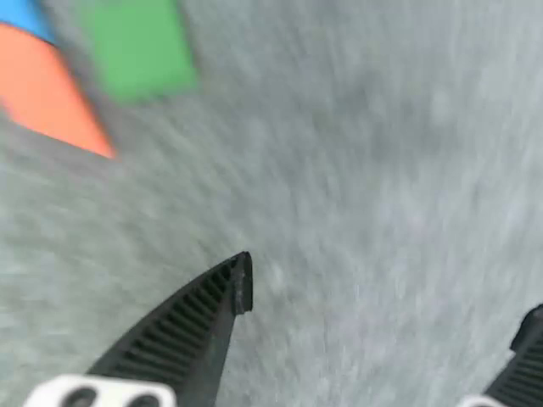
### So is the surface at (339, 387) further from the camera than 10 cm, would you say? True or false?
true

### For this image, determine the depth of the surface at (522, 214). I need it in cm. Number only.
19.1

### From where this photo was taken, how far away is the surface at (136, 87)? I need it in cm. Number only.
15.4

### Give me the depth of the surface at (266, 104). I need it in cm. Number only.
16.9

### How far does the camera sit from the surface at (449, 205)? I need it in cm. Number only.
18.6

